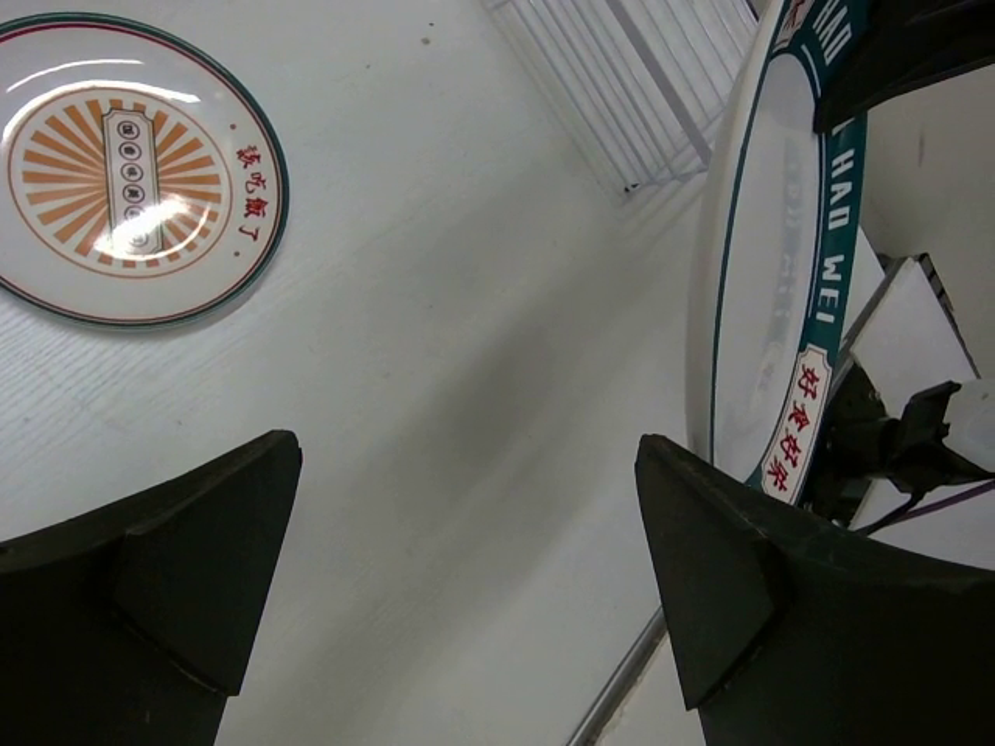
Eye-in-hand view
Operator: my fingertips and the white plate at x=143, y=201, less than 10 cm apart?
1) No 2) Yes
Robot: 1)
